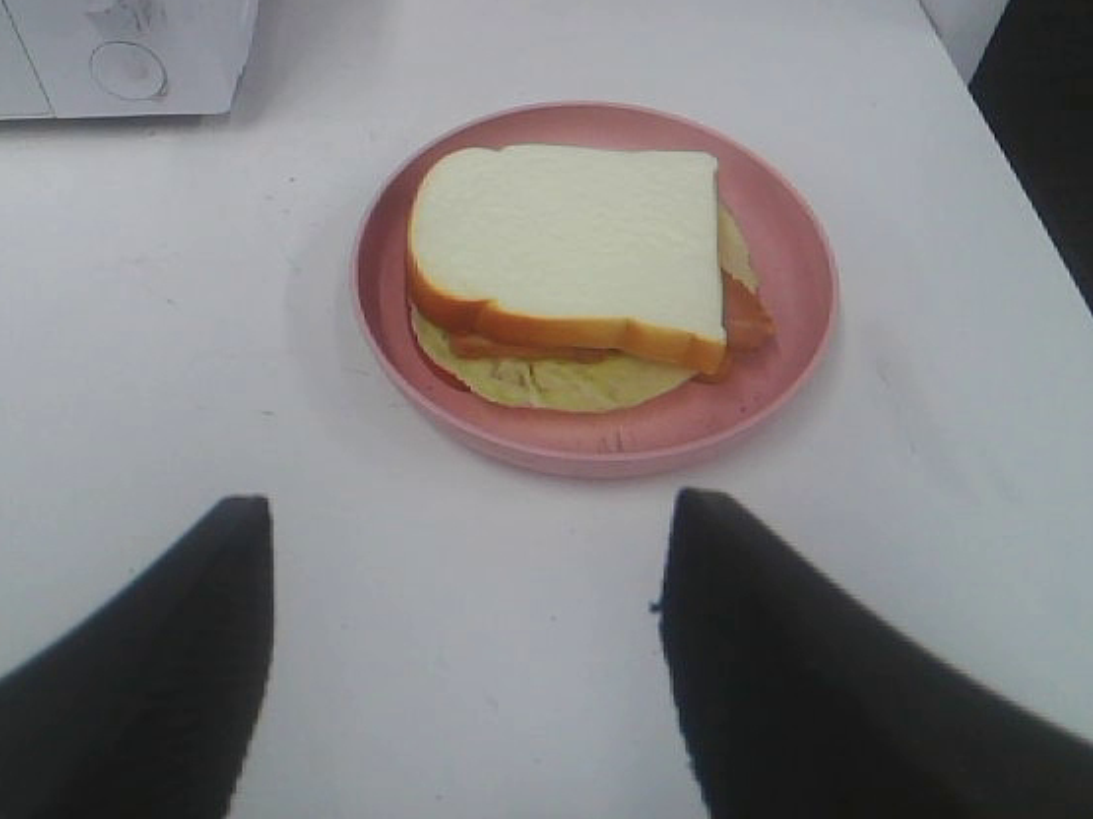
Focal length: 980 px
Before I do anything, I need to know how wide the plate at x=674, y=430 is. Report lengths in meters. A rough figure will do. Looks like 0.21 m.
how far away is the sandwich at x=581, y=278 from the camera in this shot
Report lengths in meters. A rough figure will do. The sandwich at x=581, y=278 sits about 0.40 m away.
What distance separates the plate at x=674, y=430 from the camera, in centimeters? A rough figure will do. Close to 41 cm.
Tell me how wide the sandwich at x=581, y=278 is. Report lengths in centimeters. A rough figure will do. About 15 cm.
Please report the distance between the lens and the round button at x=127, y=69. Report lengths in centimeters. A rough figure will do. It's 50 cm away.
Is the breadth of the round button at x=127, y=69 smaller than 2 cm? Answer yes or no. no
